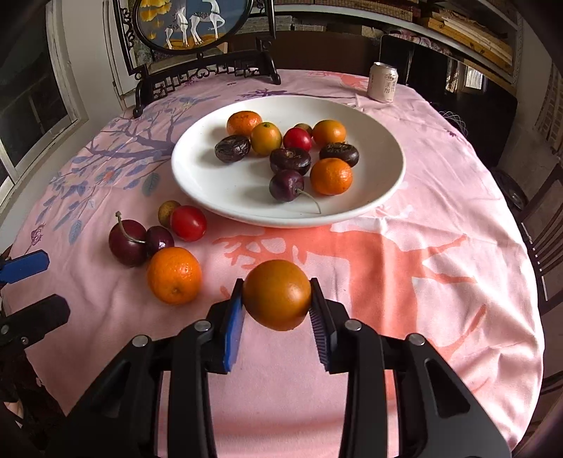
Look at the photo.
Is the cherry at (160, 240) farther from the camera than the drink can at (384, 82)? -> no
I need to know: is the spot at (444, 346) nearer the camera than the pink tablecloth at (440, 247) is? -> yes
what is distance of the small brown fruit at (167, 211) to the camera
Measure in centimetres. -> 17.4 centimetres
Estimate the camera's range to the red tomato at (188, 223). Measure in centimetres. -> 16.3 centimetres
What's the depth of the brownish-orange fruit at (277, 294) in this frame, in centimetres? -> 9.8 centimetres
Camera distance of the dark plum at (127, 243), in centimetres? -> 14.4 centimetres
